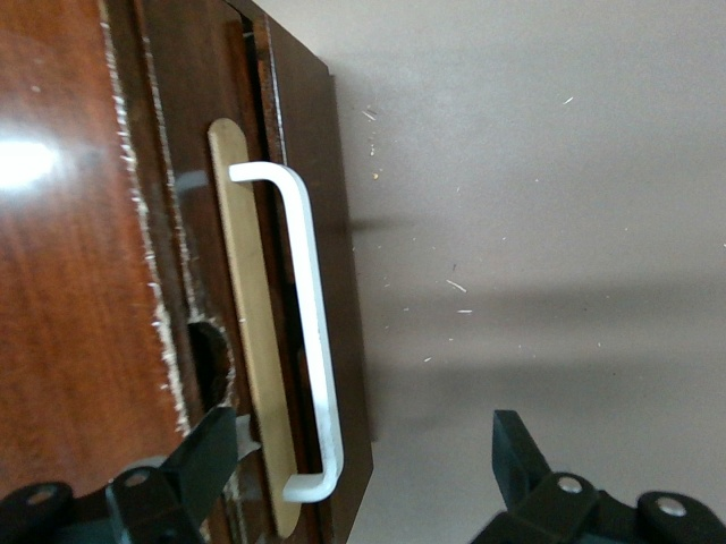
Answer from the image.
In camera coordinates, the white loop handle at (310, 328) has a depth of 0.200 metres.
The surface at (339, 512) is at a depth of 0.279 metres.
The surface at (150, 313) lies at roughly 0.155 metres from the camera.
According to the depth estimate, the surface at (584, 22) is 0.285 metres from the camera.
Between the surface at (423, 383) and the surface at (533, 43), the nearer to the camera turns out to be the surface at (533, 43).
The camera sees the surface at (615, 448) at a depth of 0.334 metres.
